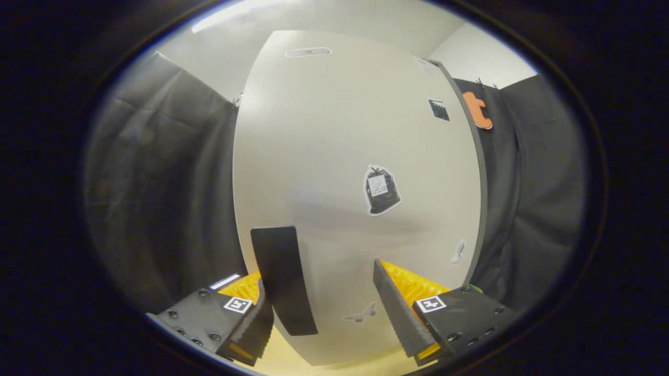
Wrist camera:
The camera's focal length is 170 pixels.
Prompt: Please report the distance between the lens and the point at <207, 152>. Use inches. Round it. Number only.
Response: 23

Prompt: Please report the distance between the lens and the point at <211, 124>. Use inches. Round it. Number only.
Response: 24

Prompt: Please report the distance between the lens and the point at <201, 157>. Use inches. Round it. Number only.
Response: 22

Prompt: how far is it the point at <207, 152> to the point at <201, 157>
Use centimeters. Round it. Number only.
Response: 5

